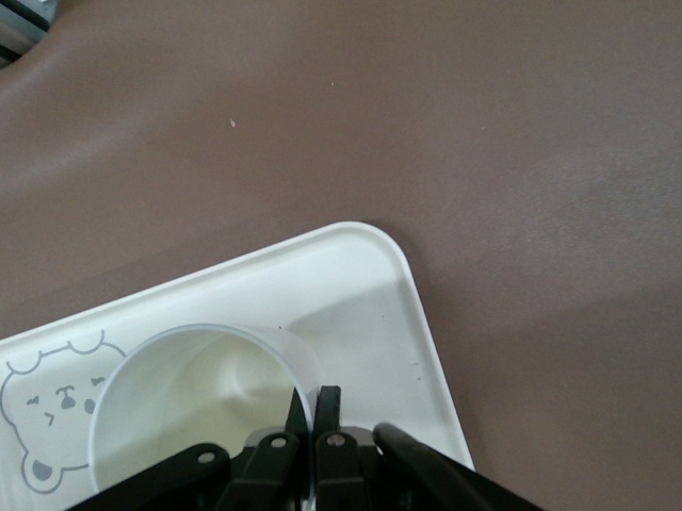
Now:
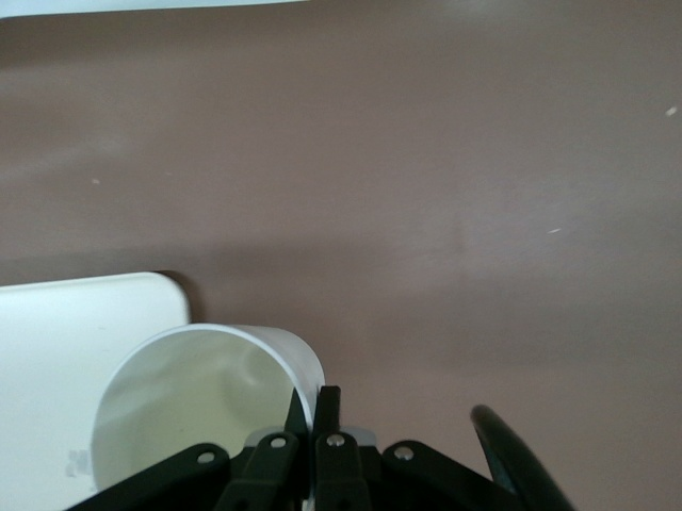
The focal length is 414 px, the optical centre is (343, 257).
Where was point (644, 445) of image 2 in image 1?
out of view
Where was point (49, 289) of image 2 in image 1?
[198, 285]
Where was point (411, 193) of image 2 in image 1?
out of view
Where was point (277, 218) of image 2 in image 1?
[513, 103]
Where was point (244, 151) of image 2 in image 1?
[439, 22]
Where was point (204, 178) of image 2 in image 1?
[386, 76]
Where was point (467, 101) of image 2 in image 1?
out of view
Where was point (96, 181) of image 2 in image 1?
[235, 124]
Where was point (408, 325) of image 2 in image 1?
out of view
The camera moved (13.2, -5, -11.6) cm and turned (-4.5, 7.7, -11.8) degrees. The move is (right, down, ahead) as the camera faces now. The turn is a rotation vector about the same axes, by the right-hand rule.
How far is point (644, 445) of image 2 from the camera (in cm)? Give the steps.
Match in image 1: out of view, so can't triangulate
Depth by eye ~ 32.6 cm
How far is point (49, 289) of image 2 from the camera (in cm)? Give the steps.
Match in image 1: (198, 285)
Lens distortion: small
Without the rotation = (198, 285) rotated by (4.5, -7.7, 11.8) degrees = (133, 215)
Shift in x = 133 - 49 = 84 px
Pixels from centre = 133 - 343 = -210 px
Depth = (focal length * move right - pixels from centre * move ahead) / shift = (414 * 13.2 - (-210) * (-11.6)) / 84 = (5464.8 - 2436) / 84 = 3028.8 / 84 = 36.1 cm
